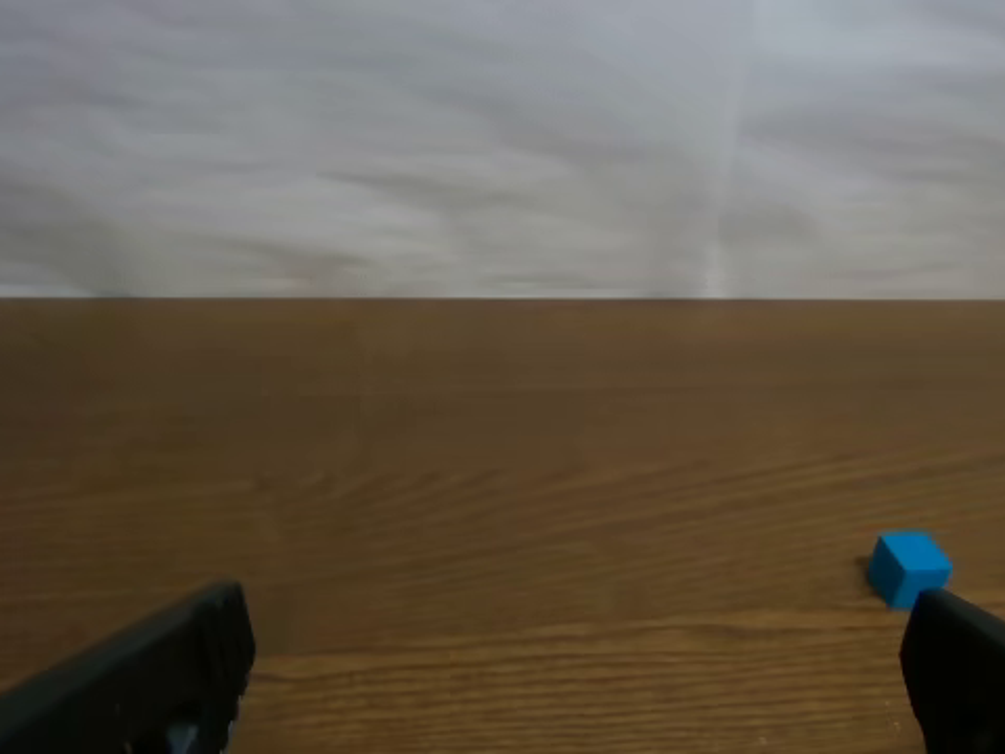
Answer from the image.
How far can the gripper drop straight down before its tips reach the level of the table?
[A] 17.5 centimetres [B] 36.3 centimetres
A
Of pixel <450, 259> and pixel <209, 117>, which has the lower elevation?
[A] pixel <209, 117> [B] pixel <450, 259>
B
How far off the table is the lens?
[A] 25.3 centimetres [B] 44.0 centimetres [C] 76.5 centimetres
A
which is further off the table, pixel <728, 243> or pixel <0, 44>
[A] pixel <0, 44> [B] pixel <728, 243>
A
